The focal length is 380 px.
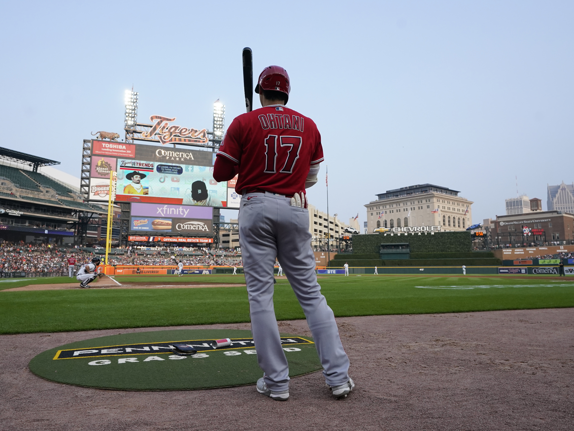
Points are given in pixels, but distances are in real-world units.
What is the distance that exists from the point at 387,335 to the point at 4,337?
479 cm

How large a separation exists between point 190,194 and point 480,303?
45996mm

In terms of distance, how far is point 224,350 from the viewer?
3.78 meters

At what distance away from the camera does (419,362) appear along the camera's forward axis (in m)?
3.33

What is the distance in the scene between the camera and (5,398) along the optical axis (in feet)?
7.75

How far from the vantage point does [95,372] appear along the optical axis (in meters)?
2.91

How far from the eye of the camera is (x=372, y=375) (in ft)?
9.59

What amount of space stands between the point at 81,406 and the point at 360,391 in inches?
68.0

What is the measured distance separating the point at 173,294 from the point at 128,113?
51724 mm

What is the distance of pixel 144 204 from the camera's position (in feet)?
160

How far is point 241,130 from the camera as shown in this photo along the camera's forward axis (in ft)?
8.99

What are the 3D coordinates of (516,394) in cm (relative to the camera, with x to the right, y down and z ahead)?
(146, 114, 242)

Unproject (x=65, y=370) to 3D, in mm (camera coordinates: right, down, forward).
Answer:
(-1773, 1239, 2997)

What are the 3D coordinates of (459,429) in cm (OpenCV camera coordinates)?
(84, 104, 185)

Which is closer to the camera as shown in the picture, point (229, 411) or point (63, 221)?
point (229, 411)

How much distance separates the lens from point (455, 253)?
163 ft

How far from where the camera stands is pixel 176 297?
434 inches

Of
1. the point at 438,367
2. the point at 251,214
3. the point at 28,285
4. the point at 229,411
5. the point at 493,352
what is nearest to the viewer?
the point at 229,411

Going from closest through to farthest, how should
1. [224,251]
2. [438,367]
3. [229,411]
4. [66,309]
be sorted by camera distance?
[229,411]
[438,367]
[66,309]
[224,251]

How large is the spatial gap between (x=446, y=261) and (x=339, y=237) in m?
22.7

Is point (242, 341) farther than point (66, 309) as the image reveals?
No

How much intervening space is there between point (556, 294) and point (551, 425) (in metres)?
11.5

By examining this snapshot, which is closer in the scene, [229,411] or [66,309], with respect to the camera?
[229,411]
